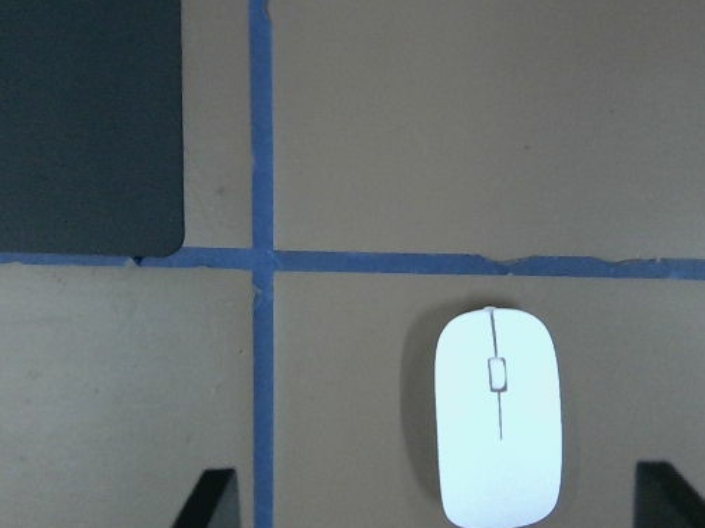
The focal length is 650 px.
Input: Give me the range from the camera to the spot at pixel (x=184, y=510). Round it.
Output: 13 cm
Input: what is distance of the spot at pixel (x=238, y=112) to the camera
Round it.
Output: 29 cm
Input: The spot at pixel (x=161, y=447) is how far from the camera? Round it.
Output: 33 cm
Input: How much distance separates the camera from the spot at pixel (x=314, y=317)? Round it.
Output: 31 cm
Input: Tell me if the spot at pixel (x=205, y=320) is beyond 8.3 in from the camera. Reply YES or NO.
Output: YES
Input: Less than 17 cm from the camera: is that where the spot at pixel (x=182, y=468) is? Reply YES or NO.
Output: NO
